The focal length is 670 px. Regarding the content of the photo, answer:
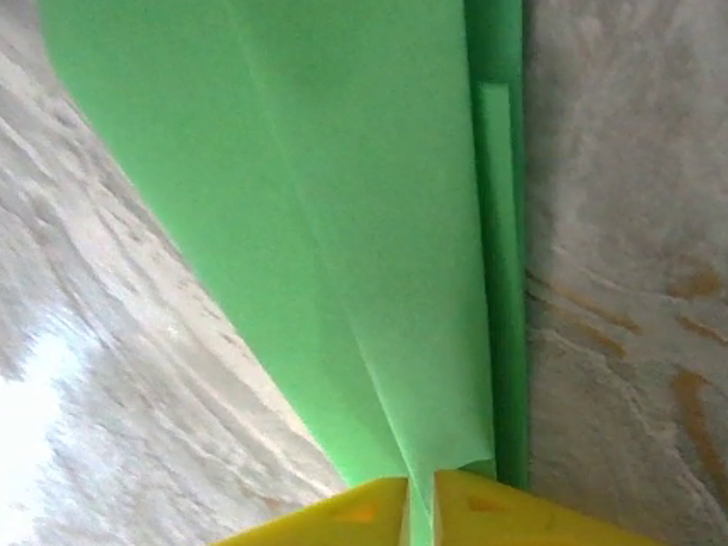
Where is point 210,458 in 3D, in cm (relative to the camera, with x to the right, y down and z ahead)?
(-3.1, 3.8, 14.1)

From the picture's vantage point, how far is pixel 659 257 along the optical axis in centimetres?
6.9

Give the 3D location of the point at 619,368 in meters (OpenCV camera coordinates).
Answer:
(0.030, 0.011, 0.076)

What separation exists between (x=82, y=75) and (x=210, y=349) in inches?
2.13

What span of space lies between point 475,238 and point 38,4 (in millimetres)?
98

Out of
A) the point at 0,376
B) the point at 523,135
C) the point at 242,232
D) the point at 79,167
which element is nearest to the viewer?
the point at 523,135

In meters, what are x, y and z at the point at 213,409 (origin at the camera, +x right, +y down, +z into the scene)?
(-0.029, 0.027, 0.133)

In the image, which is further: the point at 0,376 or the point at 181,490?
the point at 0,376

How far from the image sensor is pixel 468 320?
0.081 meters

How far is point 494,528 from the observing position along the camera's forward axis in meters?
0.073

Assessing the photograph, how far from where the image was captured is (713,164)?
0.206 feet

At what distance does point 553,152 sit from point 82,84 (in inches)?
3.51

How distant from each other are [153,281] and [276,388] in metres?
0.034

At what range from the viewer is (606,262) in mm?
73

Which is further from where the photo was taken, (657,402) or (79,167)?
(79,167)

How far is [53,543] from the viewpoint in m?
0.217

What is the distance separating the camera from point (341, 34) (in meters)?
0.077

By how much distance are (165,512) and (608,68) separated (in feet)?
0.467

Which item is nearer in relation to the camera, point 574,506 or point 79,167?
point 574,506

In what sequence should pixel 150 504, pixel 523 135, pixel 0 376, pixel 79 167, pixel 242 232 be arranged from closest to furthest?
pixel 523 135 → pixel 242 232 → pixel 79 167 → pixel 150 504 → pixel 0 376

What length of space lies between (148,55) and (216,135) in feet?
0.060

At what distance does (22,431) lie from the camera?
20.1cm

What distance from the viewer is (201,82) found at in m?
0.100
